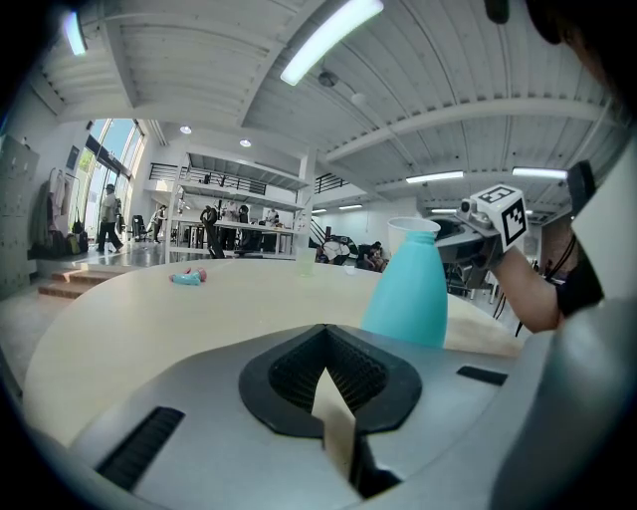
If I'm looking through this camera, how far away is the point at x=447, y=171? Tell me briefly. -> Somewhere near 7.1 ft.
delta depth the point at x=434, y=209 vs the point at x=360, y=307? Answer in a sentence. -> Depth difference is 14.3 ft.
Is the point at x=387, y=192 more than 7 ft from where the picture was taken? Return a boolean. -> True
I'm trying to figure out if the point at x=278, y=184 or the point at x=452, y=254 is closer to the camera. Which? Tell me briefly. -> Should be the point at x=452, y=254.
